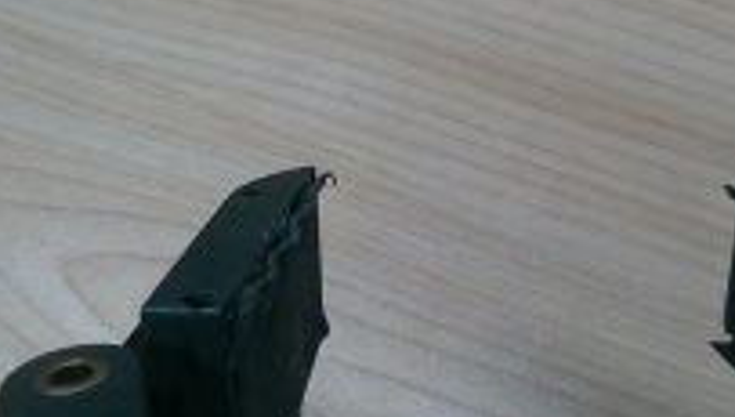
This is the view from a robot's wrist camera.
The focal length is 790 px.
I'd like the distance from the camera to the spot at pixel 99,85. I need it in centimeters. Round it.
18 cm
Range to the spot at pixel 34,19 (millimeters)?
191 mm
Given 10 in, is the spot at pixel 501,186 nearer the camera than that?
Yes
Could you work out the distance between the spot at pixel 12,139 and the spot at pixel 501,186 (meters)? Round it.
0.10 m
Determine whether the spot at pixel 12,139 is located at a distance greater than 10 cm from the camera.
Yes
